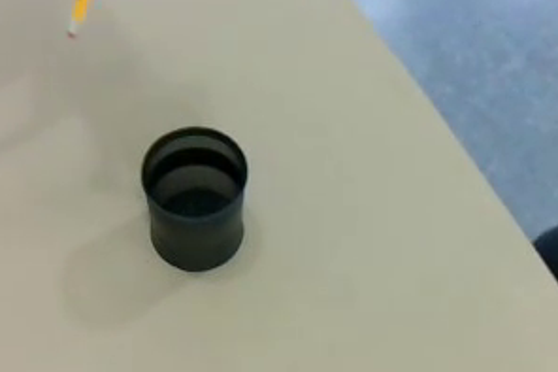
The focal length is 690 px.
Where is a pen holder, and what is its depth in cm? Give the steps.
Pixel: (195, 169)
Edges: (194, 127), (194, 270)
Span in the image = 270 − 127 = 143 px
Physical span ≈ 12.2 cm
Depth = focal length × physical span / span in the image = 690 × 12.2 / 143 = 58.9 cm
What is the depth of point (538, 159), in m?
1.867
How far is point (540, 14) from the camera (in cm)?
216.1
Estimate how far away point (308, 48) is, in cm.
71.2
